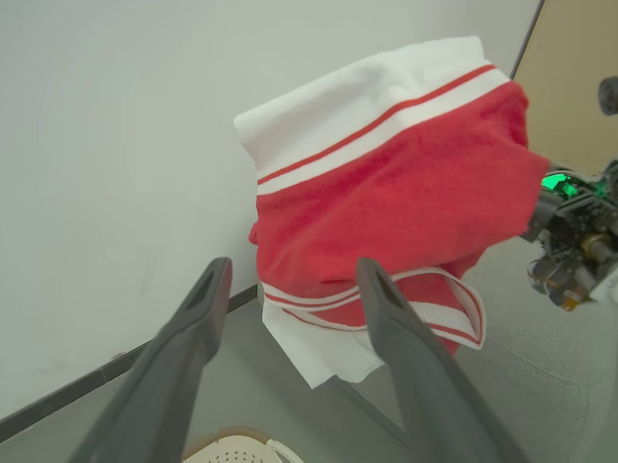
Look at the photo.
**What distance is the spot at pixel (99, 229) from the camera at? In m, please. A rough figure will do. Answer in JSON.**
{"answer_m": 0.45}

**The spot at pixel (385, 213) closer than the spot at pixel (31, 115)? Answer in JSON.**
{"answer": true}

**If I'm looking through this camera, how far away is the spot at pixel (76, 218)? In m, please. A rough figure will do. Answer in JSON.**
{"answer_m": 0.42}

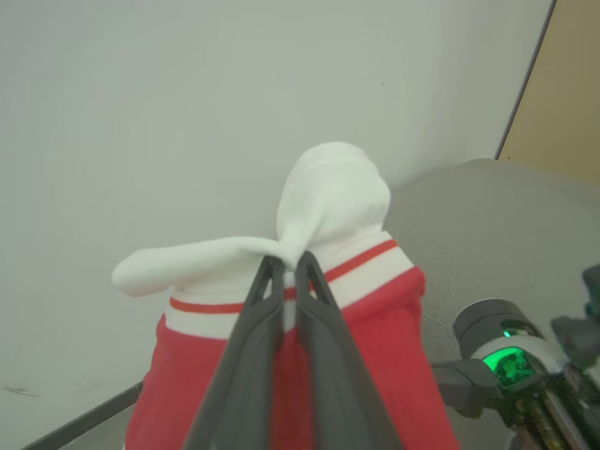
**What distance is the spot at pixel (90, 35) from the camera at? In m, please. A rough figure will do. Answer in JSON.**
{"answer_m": 0.33}

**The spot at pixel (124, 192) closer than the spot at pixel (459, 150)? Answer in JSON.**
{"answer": true}

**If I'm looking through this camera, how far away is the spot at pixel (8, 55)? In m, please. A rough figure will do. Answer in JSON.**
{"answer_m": 0.29}

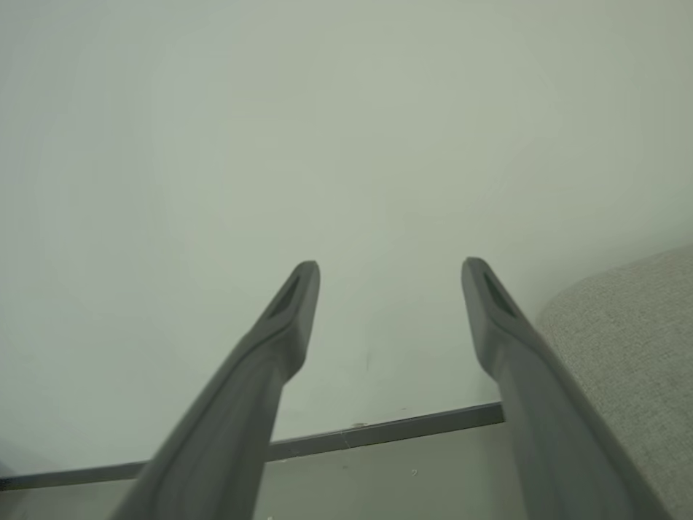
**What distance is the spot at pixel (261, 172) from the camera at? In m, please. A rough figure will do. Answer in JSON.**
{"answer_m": 0.42}

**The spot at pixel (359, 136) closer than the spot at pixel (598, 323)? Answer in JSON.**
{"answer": false}

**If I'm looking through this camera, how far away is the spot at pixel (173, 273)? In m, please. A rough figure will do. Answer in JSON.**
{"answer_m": 0.51}

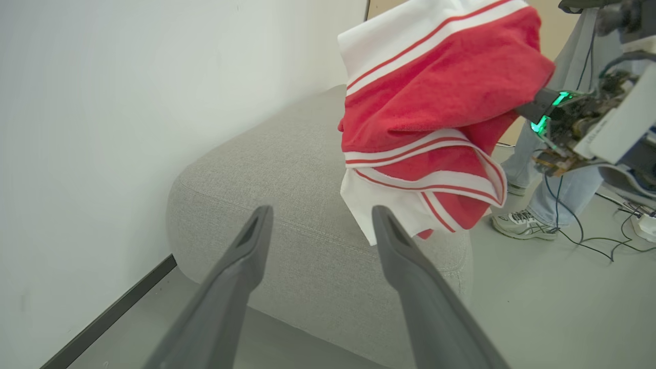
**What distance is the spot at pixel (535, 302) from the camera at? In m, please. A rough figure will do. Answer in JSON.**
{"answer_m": 0.69}

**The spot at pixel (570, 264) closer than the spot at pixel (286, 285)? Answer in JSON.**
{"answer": false}

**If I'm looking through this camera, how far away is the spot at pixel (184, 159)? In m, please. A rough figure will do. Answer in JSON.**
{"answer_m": 0.59}

